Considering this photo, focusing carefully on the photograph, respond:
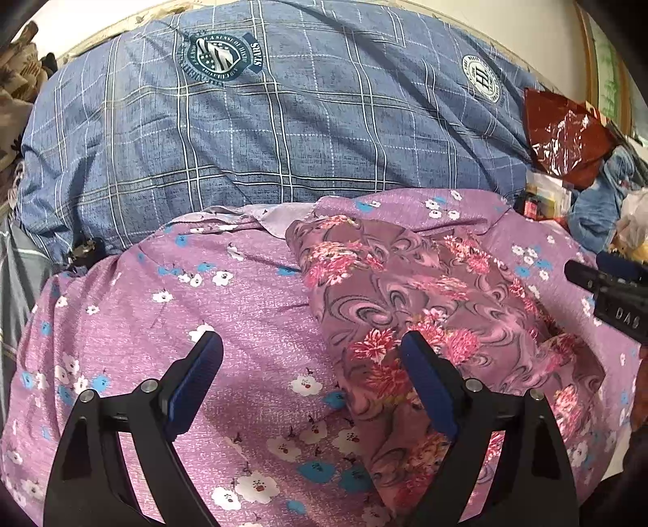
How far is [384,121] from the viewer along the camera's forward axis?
337 millimetres

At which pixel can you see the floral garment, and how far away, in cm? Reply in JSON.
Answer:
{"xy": [437, 308], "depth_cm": 14.6}

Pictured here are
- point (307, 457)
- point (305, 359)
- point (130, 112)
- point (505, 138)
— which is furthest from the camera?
point (505, 138)

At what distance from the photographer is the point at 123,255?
0.304 meters

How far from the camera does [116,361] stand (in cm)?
16.4

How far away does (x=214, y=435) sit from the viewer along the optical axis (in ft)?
0.395

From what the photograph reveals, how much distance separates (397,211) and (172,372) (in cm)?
31.5

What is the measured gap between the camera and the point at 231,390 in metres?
0.149

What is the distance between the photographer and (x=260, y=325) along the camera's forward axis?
7.86 inches

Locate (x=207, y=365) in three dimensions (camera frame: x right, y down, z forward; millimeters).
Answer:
(-43, 41, 90)

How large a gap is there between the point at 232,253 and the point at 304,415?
201 mm

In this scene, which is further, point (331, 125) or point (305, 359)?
point (331, 125)

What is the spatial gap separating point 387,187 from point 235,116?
25.9 cm

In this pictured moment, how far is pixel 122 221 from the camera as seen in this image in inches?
12.17

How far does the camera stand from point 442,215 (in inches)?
11.82

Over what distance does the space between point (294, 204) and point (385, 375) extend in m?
0.239

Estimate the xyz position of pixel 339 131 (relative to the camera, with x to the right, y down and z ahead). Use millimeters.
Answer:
(40, -196, 329)

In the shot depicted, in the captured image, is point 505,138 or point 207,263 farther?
point 505,138
